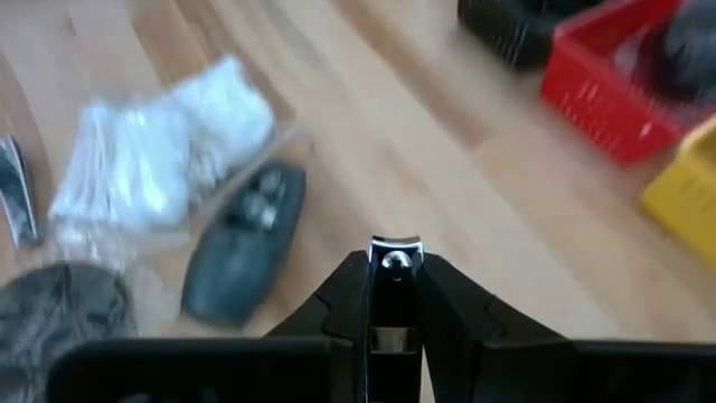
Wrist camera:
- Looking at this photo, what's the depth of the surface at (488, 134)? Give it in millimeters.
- About 285 millimeters.
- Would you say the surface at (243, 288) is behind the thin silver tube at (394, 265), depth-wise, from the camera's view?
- Yes.
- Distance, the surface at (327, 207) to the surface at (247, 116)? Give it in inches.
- About 3.3 inches.
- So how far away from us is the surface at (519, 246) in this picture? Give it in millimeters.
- About 239 millimeters.
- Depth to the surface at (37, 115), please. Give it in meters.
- About 0.268 meters.
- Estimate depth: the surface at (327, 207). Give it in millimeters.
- About 245 millimeters.
